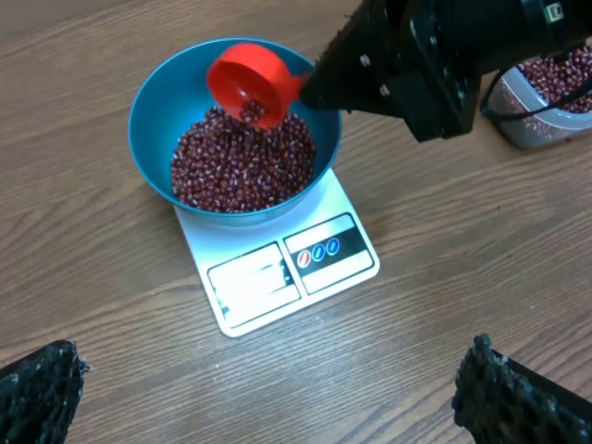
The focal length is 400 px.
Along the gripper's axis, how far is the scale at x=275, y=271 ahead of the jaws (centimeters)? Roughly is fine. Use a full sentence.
Measured along the approach axis, the fingertips are short of the scale at x=275, y=271 by 23 centimeters.

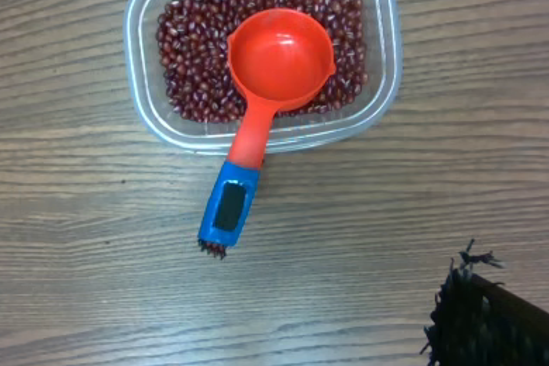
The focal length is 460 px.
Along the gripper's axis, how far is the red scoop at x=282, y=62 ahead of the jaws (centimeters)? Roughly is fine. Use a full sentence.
Measured along the approach axis, the fingertips are short of the red scoop at x=282, y=62 by 20 centimeters.

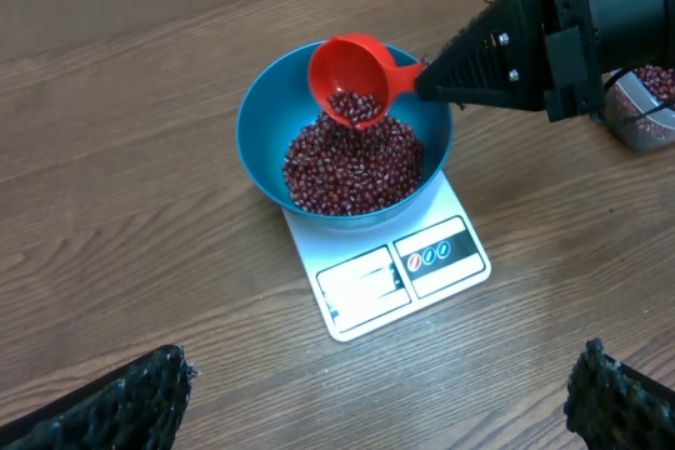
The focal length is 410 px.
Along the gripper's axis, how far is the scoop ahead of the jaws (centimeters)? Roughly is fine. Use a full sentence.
Measured along the approach axis, the fingertips are short of the scoop by 24 centimeters.

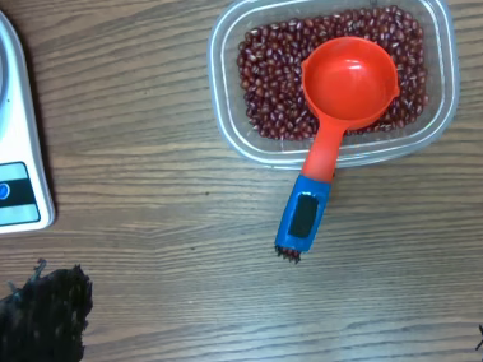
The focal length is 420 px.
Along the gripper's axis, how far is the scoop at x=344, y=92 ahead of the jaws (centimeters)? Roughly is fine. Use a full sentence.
Measured along the approach axis, the fingertips are short of the scoop at x=344, y=92 by 20 centimeters.

